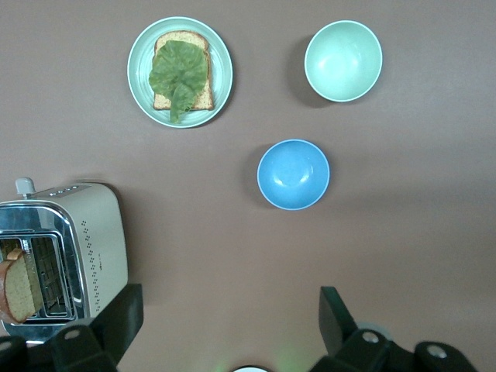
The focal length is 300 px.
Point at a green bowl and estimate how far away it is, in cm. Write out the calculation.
Pixel: (343, 56)
Opposite edges: (316, 33), (370, 88)
Apparent span = √((370 - 316)² + (88 - 33)²) = 77 px
True span ≈ 13.6 cm
Distance = focal length · true span / apparent span = 300 · 13.6 / 77 = 53.0 cm
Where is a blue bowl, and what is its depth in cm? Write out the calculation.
Pixel: (293, 174)
Opposite edges: (257, 174), (329, 174)
Apparent span = 329 - 257 = 72 px
True span ≈ 13.6 cm
Distance = focal length · true span / apparent span = 300 · 13.6 / 72 = 56.7 cm
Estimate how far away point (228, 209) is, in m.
0.637
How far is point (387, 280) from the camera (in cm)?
65.9
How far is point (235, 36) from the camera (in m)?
0.569
